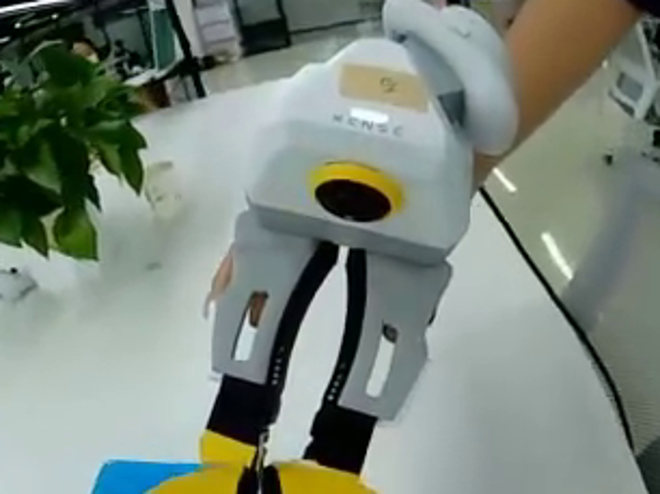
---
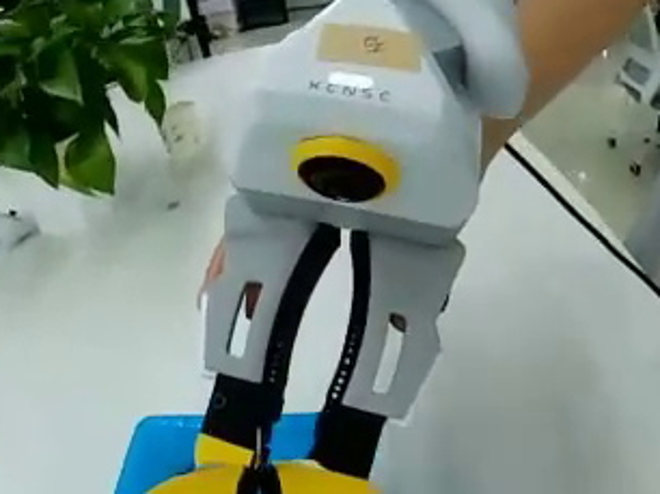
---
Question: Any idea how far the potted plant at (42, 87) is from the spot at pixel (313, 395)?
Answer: ~14.6in

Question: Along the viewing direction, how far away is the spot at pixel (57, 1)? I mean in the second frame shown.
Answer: ~15.9in

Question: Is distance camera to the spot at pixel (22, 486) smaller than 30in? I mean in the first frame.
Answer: yes

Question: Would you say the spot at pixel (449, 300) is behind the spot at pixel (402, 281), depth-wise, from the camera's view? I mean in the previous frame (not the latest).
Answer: yes

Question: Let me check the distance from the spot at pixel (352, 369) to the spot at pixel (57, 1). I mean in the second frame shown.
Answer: ~20.7in

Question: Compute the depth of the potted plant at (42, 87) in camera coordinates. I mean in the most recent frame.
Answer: ~14.0in

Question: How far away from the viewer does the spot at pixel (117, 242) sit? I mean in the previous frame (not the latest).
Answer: ~27.4in

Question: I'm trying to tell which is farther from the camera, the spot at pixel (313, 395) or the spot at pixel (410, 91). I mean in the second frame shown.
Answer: the spot at pixel (313, 395)

